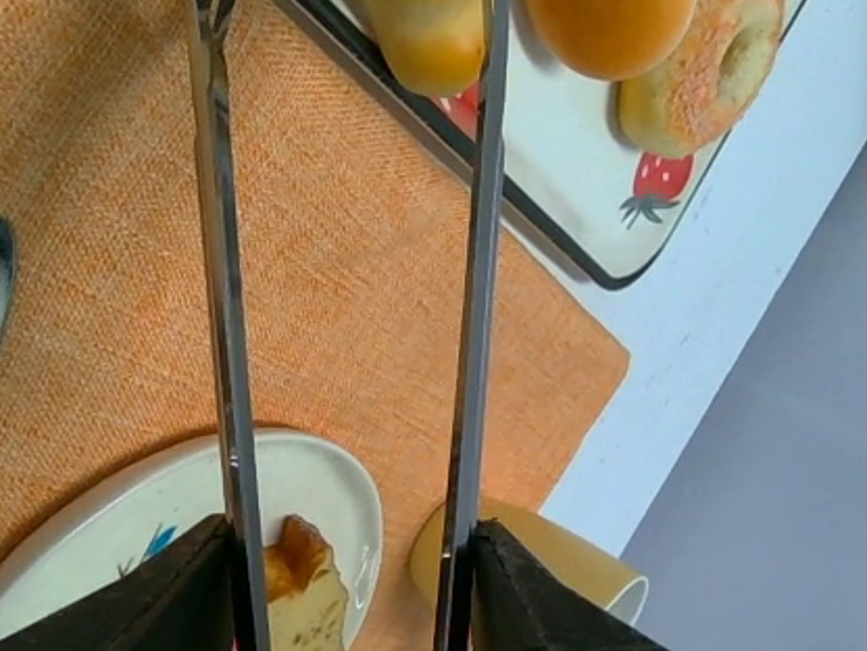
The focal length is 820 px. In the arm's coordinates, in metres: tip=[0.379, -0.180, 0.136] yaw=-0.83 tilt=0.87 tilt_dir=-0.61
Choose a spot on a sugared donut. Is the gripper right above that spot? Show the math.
Sugared donut: pixel (678, 107)
Spot straight below the gripper: (34, 321)
Gap right in the picture ≈ 0.279 m
Gap up in the picture ≈ -0.009 m, after correcting for the viewing angle (in raw pixels, the point is above the landing spot)
Picture right, in the arm's axes = (cos(yaw), sin(yaw)) = (cos(-0.83), sin(-0.83)) = (0.675, -0.738)
Picture up, in the arm's axes = (-sin(yaw), cos(yaw)) = (0.738, 0.675)
Move = gap right · picture right + gap up · picture up = 0.279 · (0.675, -0.738) + (-0.009) · (0.738, 0.675) = (0.182, -0.212) m
Target = tip + move = (0.379, -0.180) + (0.182, -0.212) = (0.561, -0.392) m
Length of the move = √(0.182² + (-0.212)²) = 0.279 m
Lined up (within 0.02 m)? 0.279 ≥ 0.02, so no
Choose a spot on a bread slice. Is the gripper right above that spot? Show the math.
Bread slice: pixel (307, 593)
Spot straight below the gripper: (34, 321)
Gap right in the picture ≈ 0.056 m
Gap up in the picture ≈ -0.137 m
Picture right, in the arm's axes = (cos(yaw), sin(yaw)) = (cos(-0.83), sin(-0.83)) = (0.675, -0.738)
Picture up, in the arm's axes = (-sin(yaw), cos(yaw)) = (0.738, 0.675)
Move = gap right · picture right + gap up · picture up = 0.056 · (0.675, -0.738) + (-0.137) · (0.738, 0.675) = (-0.063, -0.134) m
Target = tip + move = (0.379, -0.180) + (-0.063, -0.134) = (0.316, -0.314) m
Length of the move = √((-0.063)² + (-0.134)²) = 0.148 m
Lined up (within 0.02 m)? 0.148 ≥ 0.02, so no
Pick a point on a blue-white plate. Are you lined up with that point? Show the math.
Blue-white plate: pixel (121, 520)
Spot straight below the gripper: (34, 321)
Gap right in the picture ≈ 0.005 m
Gap up in the picture ≈ -0.074 m
Picture right, in the arm's axes = (cos(yaw), sin(yaw)) = (cos(-0.83), sin(-0.83)) = (0.675, -0.738)
Picture up, in the arm's axes = (-sin(yaw), cos(yaw)) = (0.738, 0.675)
Move = gap right · picture right + gap up · picture up = 0.005 · (0.675, -0.738) + (-0.074) · (0.738, 0.675) = (-0.051, -0.054) m
Target = tip + move = (0.379, -0.180) + (-0.051, -0.054) = (0.328, -0.234) m
Length of the move = √((-0.051)² + (-0.054)²) = 0.074 m
Lined up (within 0.02 m)? 0.074 ≥ 0.02, so no
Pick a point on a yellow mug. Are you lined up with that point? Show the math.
Yellow mug: pixel (595, 572)
Spot straight below the gripper: (34, 321)
Gap right in the picture ≈ 0.177 m
Gap up in the picture ≈ -0.182 m
Picture right, in the arm's axes = (cos(yaw), sin(yaw)) = (cos(-0.83), sin(-0.83)) = (0.675, -0.738)
Picture up, in the arm's axes = (-sin(yaw), cos(yaw)) = (0.738, 0.675)
Move = gap right · picture right + gap up · picture up = 0.177 · (0.675, -0.738) + (-0.182) · (0.738, 0.675) = (-0.015, -0.253) m
Target = tip + move = (0.379, -0.180) + (-0.015, -0.253) = (0.364, -0.433) m
Length of the move = √((-0.015)² + (-0.253)²) = 0.253 m
Lined up (within 0.02 m)? 0.253 ≥ 0.02, so no
